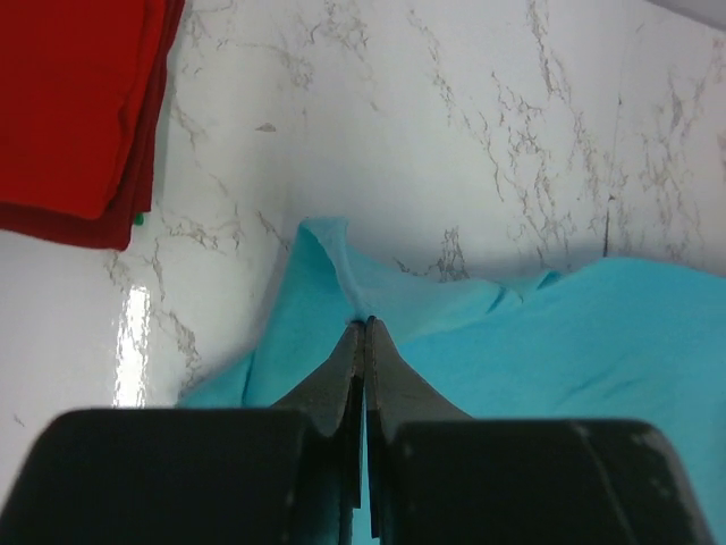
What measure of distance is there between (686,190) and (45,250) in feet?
1.691

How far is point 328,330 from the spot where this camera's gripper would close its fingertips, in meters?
0.142

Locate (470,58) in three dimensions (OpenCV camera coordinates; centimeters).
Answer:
(7.5, -16.1, 32.9)

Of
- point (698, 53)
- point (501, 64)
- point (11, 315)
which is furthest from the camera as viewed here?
point (698, 53)

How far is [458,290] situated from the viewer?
1.043 feet

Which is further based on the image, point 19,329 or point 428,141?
point 428,141

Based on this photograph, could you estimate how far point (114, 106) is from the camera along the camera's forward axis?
0.648 feet

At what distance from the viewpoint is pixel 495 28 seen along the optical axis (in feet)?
1.098

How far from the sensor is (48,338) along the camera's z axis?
0.250 metres

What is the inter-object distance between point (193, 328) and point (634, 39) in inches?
16.87

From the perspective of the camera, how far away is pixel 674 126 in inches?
15.93

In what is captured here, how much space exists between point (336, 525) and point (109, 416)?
0.040 m

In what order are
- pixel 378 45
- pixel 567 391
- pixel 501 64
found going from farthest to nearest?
pixel 567 391 → pixel 501 64 → pixel 378 45

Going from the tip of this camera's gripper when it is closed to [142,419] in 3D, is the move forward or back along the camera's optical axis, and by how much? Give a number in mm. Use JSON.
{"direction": "back", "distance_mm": 116}

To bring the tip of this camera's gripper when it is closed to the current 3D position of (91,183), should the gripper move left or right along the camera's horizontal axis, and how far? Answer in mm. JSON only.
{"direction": "left", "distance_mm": 121}

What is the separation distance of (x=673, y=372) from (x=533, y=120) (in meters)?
0.266

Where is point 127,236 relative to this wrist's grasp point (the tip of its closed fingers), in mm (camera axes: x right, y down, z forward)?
(-126, -38, 84)

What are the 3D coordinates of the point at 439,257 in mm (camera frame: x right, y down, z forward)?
(52, -13, 332)

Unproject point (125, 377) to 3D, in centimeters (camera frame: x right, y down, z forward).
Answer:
(-14.7, 6.2, 26.5)

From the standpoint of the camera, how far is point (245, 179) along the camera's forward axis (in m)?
0.281

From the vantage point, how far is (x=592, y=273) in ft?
1.188

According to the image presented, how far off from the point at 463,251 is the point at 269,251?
145 mm

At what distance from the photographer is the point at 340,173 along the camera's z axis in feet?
0.990

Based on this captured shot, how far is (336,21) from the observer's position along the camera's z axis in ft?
0.962

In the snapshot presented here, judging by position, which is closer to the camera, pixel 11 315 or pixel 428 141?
pixel 11 315

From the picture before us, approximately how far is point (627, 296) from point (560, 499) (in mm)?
403
